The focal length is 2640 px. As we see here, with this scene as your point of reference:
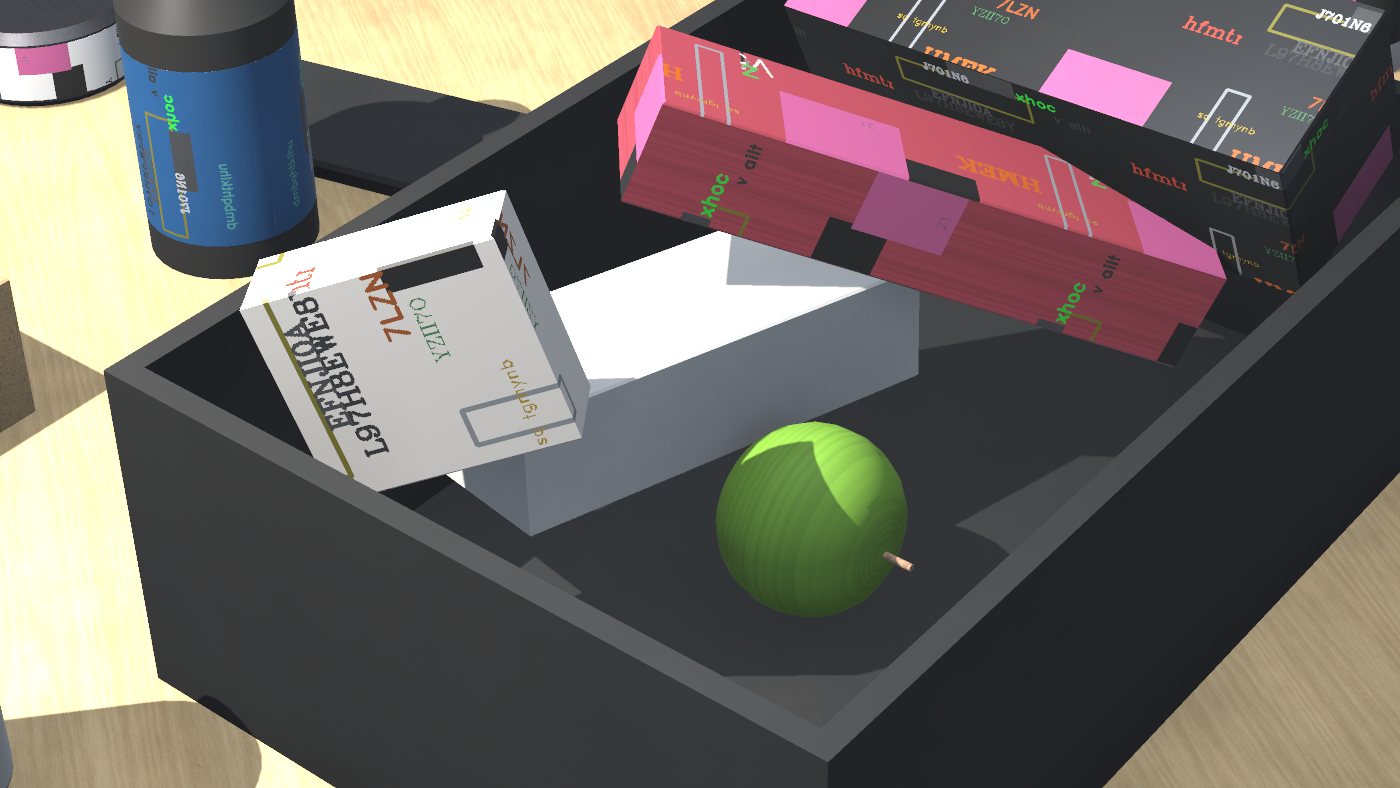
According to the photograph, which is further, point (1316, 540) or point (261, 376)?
point (1316, 540)

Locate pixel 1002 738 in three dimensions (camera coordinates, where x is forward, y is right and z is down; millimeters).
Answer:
(714, 82, 93)

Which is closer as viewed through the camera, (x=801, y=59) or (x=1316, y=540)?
(x=1316, y=540)

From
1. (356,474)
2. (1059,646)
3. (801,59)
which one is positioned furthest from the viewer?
(801,59)

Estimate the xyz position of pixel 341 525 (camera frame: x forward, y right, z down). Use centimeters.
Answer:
(72.1, -9.8, 3.6)

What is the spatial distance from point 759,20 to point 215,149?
20.8cm

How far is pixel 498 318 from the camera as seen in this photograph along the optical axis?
2.427 ft

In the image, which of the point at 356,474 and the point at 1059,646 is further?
the point at 356,474

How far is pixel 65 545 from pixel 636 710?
0.293 metres

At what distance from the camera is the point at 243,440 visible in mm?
736

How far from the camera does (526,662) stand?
27.36 inches

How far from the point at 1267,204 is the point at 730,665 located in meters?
0.221

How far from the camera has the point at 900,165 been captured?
829 millimetres

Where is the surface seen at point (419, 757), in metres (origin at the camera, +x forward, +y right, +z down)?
(0.754, -0.080, 0.104)

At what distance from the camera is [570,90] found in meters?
0.891

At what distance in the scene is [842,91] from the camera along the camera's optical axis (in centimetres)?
85.5

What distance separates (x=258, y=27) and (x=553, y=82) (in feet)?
0.652

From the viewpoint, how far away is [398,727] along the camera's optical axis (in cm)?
75.4

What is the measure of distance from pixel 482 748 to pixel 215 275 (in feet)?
1.127

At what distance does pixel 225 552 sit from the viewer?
2.524ft

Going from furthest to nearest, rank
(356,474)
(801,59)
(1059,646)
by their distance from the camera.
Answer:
(801,59) > (356,474) > (1059,646)

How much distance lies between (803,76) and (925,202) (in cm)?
6.1

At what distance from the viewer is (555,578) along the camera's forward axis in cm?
86.7
